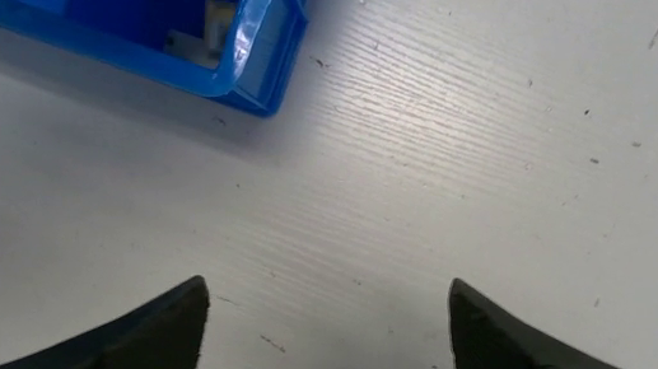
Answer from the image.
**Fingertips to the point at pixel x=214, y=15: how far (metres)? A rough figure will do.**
0.17 m

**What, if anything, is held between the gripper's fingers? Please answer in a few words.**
Nothing; the gripper is empty

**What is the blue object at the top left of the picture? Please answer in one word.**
Bin

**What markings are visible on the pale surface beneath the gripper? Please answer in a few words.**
Small dark scuffs and scratches

